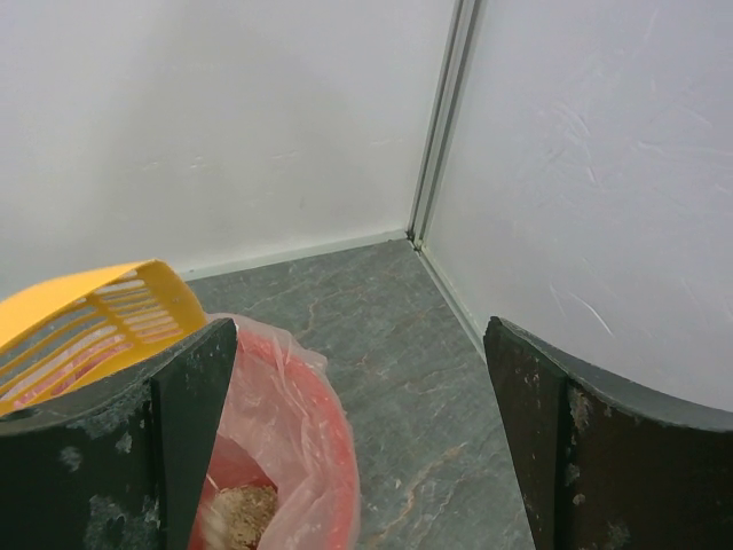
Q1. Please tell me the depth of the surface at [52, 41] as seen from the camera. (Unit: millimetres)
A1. Around 451mm.

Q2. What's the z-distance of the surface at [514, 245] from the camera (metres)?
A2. Around 0.598m.

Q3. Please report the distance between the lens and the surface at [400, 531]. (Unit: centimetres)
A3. Around 47.4cm.

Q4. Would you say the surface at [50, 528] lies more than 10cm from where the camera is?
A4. No.

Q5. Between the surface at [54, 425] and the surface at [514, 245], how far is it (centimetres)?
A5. Around 58.9cm.

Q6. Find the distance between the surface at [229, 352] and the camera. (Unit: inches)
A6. Around 5.7in.

